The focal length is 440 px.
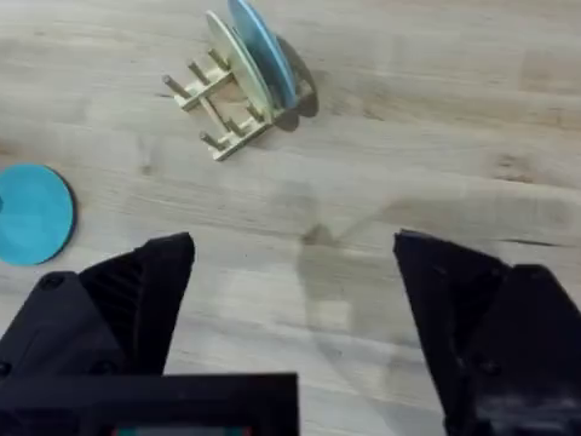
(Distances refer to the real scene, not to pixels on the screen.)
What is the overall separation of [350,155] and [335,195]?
0.145ft

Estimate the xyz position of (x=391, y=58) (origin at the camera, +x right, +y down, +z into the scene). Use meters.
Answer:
(0.105, -0.165, 0.457)

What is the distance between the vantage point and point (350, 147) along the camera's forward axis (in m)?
0.46

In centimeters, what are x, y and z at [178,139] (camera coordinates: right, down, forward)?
(-12.3, -8.6, 48.6)

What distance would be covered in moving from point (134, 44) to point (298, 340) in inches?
14.71

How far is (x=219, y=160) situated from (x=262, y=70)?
0.12 meters

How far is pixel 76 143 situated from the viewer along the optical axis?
503 mm

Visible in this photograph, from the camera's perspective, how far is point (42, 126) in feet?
1.67

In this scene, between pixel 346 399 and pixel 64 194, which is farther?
pixel 64 194

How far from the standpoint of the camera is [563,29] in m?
0.43

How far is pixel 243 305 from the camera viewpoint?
472 mm

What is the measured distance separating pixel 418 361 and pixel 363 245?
0.419ft

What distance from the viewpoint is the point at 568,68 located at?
433 millimetres

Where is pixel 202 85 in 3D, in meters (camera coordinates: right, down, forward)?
(-0.093, -0.141, 0.467)

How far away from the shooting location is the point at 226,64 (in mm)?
456

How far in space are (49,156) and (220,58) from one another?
0.23 m

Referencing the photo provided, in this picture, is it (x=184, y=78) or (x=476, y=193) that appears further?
(x=184, y=78)

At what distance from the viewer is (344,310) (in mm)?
457

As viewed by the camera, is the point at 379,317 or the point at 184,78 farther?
the point at 184,78

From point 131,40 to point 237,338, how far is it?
0.35m

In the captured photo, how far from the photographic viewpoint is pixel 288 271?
18.34 inches
